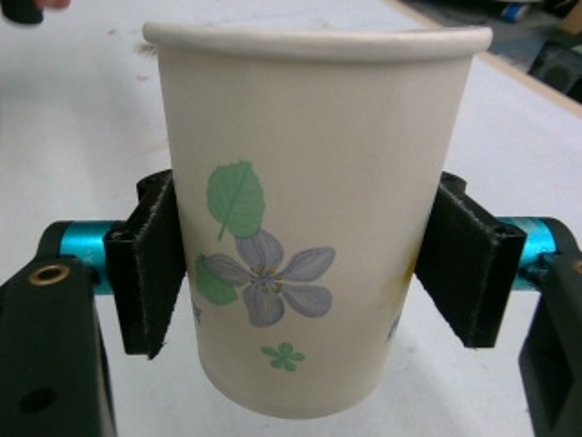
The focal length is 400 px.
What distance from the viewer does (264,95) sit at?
0.061 metres

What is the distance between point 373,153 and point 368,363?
55 millimetres

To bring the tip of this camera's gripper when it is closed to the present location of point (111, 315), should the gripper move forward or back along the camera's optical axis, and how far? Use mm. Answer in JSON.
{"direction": "forward", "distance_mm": 75}

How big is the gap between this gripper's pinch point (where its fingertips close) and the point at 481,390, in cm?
14.1

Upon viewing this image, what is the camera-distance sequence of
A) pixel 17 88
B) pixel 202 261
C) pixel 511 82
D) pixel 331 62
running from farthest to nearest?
pixel 511 82
pixel 17 88
pixel 202 261
pixel 331 62

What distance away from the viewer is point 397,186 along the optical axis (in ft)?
0.236

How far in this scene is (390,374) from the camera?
7.52 inches

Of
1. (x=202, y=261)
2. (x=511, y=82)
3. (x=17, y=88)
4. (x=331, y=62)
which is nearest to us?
(x=331, y=62)

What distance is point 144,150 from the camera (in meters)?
0.272

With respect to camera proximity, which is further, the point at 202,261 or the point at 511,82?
the point at 511,82

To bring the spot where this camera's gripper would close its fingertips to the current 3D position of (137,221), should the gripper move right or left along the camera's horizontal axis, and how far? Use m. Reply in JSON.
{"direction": "left", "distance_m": 0.032}

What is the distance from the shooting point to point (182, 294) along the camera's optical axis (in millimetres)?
202

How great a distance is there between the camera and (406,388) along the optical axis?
18.7cm

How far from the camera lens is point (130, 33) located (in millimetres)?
386

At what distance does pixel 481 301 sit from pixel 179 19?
0.447 m

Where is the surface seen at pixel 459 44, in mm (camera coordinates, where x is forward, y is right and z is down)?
(62, 26, -27)

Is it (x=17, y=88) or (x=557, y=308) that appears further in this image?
(x=17, y=88)

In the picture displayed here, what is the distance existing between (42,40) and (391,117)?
1.355 ft

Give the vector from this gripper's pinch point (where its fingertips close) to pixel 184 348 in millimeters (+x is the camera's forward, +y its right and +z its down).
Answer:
(70, -52, 55)

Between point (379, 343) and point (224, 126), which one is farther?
point (379, 343)

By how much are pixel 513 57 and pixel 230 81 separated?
8.262 ft

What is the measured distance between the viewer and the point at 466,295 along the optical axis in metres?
0.081

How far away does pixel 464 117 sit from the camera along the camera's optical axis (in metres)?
0.361

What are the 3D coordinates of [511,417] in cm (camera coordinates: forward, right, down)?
(18.6, 10.0, 9.1)

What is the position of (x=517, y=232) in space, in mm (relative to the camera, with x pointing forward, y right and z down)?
(72, 40, 2)

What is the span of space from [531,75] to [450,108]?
5.427 ft

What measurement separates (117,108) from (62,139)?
51 millimetres
